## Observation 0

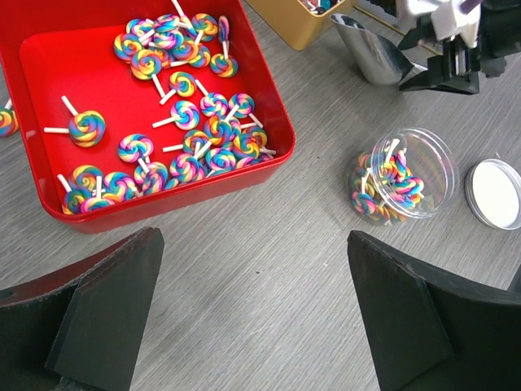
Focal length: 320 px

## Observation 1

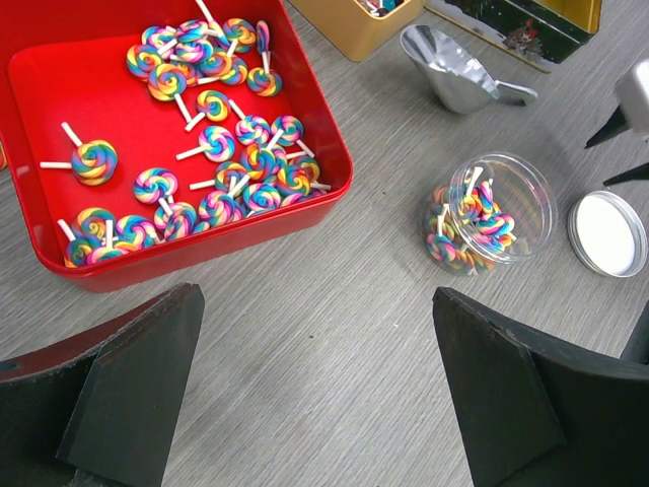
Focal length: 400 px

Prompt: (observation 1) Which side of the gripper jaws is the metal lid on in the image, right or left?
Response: Right

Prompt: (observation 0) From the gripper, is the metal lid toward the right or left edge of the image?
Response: Right

